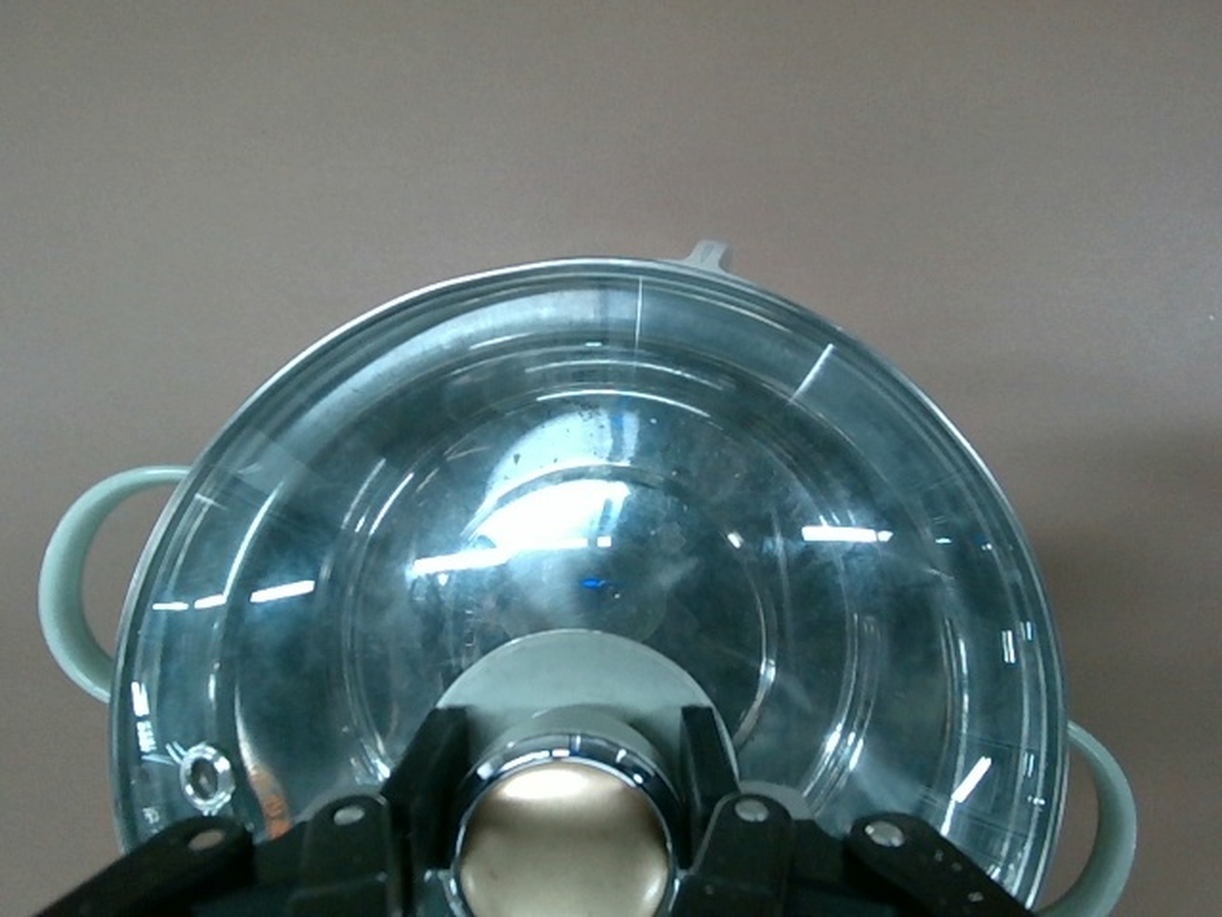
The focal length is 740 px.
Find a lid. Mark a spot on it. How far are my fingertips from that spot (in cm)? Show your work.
Where the fingertips would meet: at (570, 746), depth ≈ 16.4 cm
Lid: at (646, 453), depth ≈ 20.9 cm
Ahead = object depth - fingertip depth = 20.9 - 16.4 = 4.5 cm
Right of the fingertips ≈ 1.9 cm
Down from the fingertips ≈ -6.6 cm
Total distance = sqrt(ahead^2 + right^2 + down^2) = sqrt(4.5^2 + 1.9^2 + (-6.6)^2) = 8.2 cm
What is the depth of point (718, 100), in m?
0.322
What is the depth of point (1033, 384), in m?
0.323
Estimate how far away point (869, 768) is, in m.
0.208
